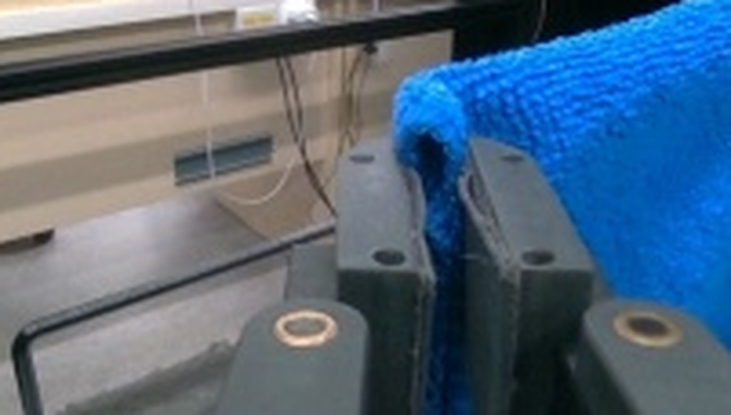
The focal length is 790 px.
In terms of distance to the camera, between the spot at pixel column 56, row 85 and the spot at pixel column 318, row 354 the larger belongs to the spot at pixel column 56, row 85.
In this image, the depth of the black frame bar located at column 34, row 81 is roughly 92 centimetres.
Measured from the camera, the spot at pixel column 714, row 103 is 15 centimetres away.
The z-distance from the camera to the spot at pixel column 158, row 147 is 145 centimetres.
